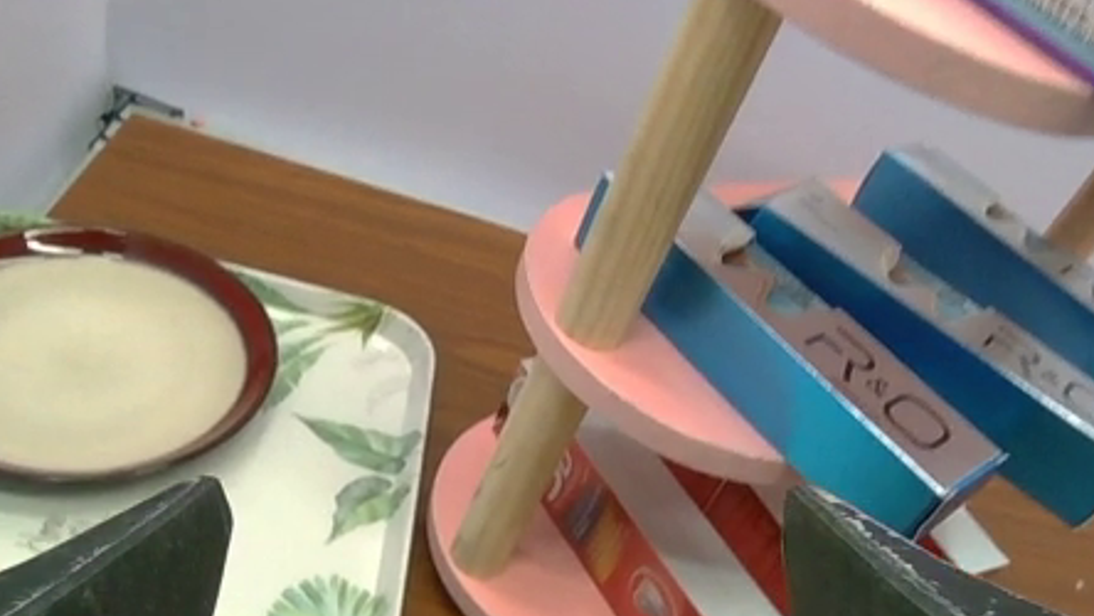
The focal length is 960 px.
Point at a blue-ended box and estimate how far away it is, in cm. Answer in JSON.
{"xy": [853, 422], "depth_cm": 34.0}
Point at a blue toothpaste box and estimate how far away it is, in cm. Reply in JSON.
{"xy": [1073, 439], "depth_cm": 38.1}
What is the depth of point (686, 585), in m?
0.45
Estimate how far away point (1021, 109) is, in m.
0.27
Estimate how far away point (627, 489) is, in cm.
48.6
